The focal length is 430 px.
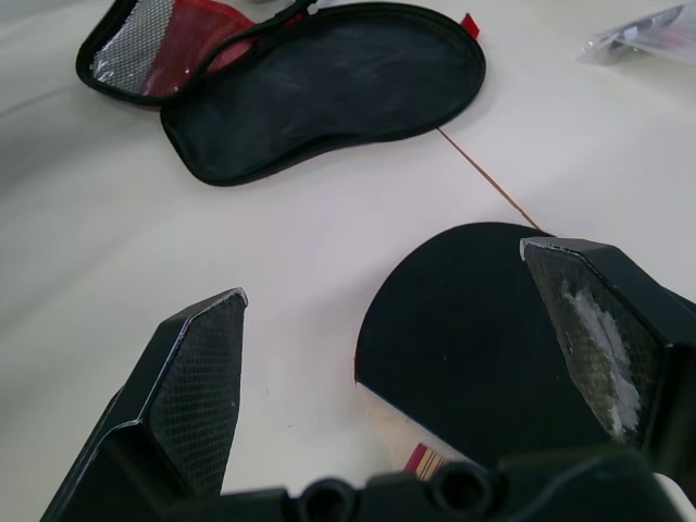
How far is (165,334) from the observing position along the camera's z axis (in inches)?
2.89

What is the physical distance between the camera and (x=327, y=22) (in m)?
0.398

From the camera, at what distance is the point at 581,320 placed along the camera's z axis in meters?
0.077

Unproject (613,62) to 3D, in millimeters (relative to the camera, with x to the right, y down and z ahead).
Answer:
(244, -178, 380)

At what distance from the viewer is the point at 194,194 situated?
28.6 centimetres

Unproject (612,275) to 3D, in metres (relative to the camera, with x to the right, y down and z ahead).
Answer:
(0.044, 0.002, 0.069)

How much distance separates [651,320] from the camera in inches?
2.37

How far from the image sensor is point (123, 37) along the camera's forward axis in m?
0.368

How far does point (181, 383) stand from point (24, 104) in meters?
0.358

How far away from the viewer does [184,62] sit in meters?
0.359

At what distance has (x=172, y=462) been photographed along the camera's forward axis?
63 mm

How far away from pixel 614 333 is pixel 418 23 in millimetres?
402

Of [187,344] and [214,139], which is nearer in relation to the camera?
[187,344]

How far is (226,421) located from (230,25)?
1.247ft

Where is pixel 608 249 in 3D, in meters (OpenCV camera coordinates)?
(0.047, -0.002, 0.075)

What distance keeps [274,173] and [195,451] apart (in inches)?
9.90

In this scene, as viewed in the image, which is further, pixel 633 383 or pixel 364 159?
pixel 364 159

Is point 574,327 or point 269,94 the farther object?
point 269,94

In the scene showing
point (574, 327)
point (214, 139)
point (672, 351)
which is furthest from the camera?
point (214, 139)

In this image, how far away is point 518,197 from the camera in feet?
1.000

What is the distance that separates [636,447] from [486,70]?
0.397m

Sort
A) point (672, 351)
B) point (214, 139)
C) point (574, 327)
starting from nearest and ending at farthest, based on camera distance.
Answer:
1. point (672, 351)
2. point (574, 327)
3. point (214, 139)

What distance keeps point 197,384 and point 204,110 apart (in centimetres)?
30.2
